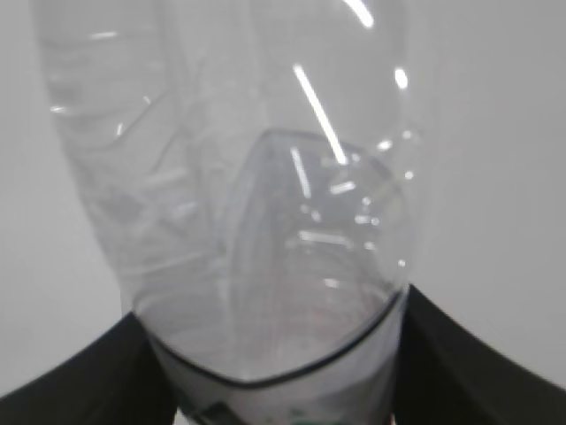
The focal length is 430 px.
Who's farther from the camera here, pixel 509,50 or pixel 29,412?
pixel 509,50
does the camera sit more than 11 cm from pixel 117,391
no
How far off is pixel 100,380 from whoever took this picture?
about 7.0 cm
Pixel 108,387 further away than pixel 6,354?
no
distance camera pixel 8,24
about 34.1 cm
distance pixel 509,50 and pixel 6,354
about 41.0 cm
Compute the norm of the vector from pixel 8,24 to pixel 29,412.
about 37.2 cm
